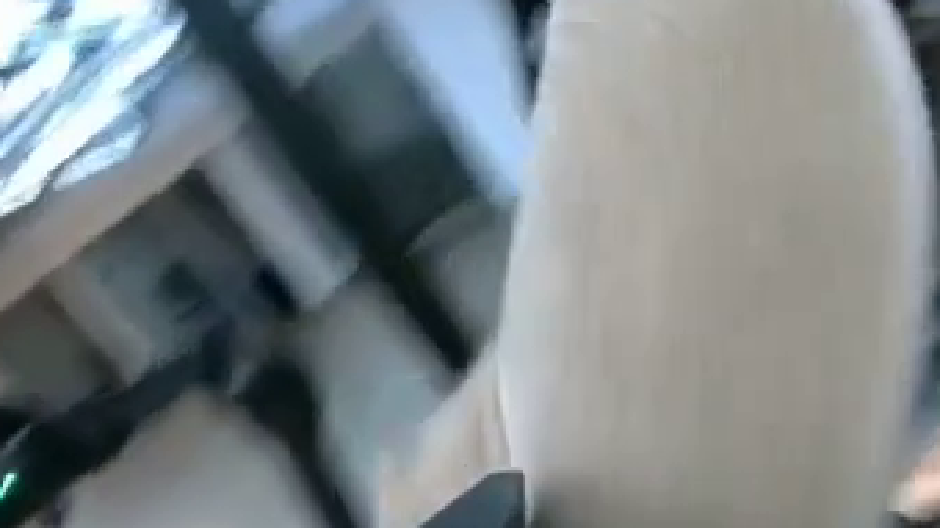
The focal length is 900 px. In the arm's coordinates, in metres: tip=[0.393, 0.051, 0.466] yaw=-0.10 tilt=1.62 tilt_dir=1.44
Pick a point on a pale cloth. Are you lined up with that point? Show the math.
Pale cloth: at (709, 294)
Where the gripper would land if it went straight down: (645, 503)
Gap right in the image ≈ 0.019 m
Gap up in the image ≈ -0.011 m (measured parallel to the ground, though from here the point appears above the landing spot)
Image right, in the arm's axes = (cos(yaw), sin(yaw)) = (cos(-0.10), sin(-0.10)) = (0.995, -0.100)
Image up, in the arm's axes = (-sin(yaw), cos(yaw)) = (0.100, 0.995)
Move = gap right × image right + gap up × image up = 0.019 × (0.995, -0.100) + (-0.011) × (0.100, 0.995) = (0.018, -0.013) m
New position = tip + move = (0.393, 0.051) + (0.018, -0.013) = (0.411, 0.038) m
Distance to move = √(0.018² + (-0.013)²) = 0.022 m
Lined up (within 0.02 m)? 0.022 ≥ 0.02, so no
